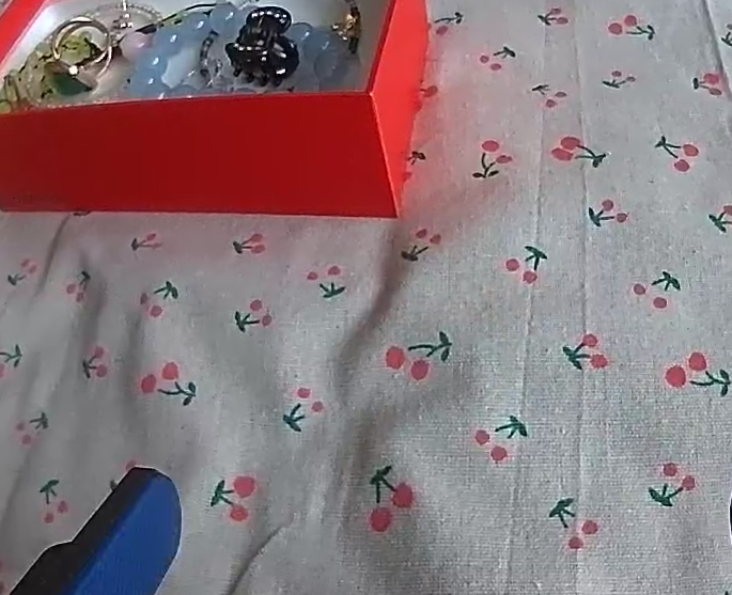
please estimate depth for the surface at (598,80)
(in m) 0.226
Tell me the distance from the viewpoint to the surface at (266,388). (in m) 0.190
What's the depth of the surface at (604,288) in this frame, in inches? 7.2
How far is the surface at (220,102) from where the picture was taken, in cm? 17.7
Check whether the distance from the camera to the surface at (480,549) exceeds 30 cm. No.
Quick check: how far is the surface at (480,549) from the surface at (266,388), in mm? 76
